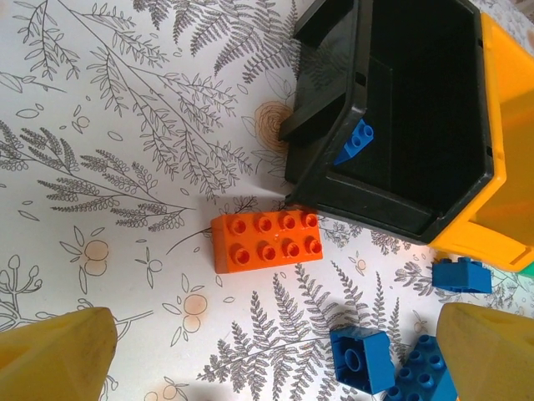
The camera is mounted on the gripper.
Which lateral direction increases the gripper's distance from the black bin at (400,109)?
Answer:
left
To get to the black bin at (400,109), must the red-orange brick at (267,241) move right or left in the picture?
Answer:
right
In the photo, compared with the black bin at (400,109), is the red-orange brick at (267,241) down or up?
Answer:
down
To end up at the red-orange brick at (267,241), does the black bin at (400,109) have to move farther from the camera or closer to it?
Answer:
closer
